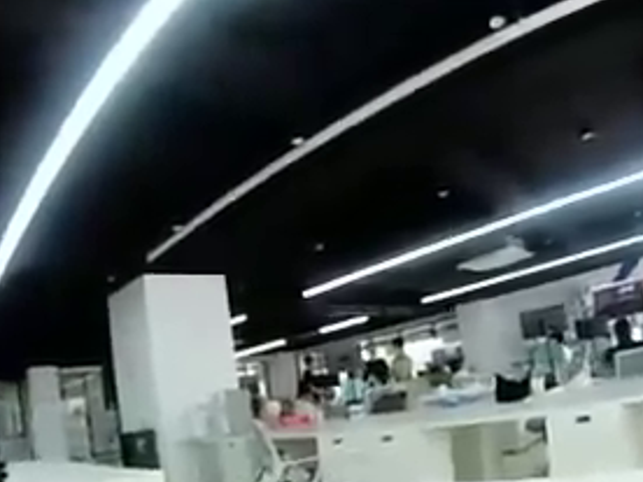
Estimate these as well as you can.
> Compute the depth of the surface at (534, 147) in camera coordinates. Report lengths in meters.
3.651 m
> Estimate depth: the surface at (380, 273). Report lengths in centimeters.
485.8 cm
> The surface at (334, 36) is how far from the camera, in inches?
99.0 in
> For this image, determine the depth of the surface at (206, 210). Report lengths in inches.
155.4 in
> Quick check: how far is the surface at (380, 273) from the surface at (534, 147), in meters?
1.985 m
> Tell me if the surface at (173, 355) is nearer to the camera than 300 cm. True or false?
false
